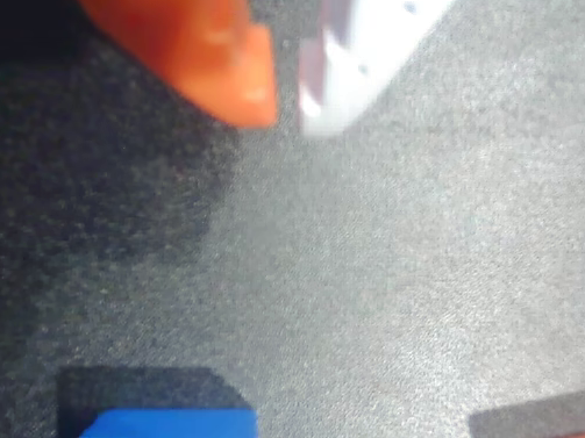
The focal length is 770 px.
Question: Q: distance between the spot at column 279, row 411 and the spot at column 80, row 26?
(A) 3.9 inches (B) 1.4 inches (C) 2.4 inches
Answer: (A)

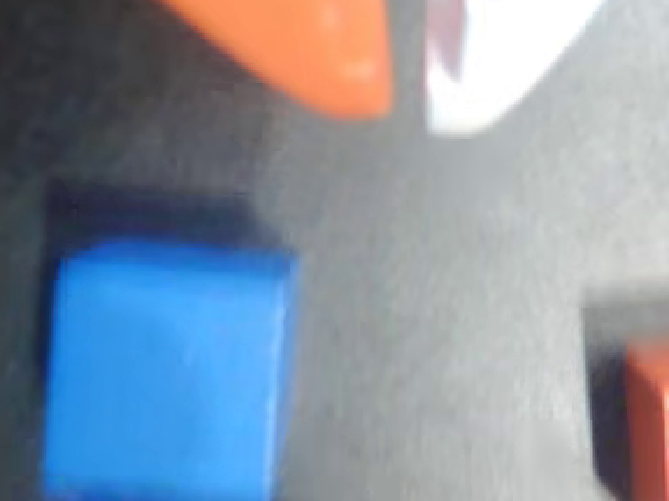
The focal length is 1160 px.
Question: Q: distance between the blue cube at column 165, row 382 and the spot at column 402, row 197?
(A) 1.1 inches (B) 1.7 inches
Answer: (B)

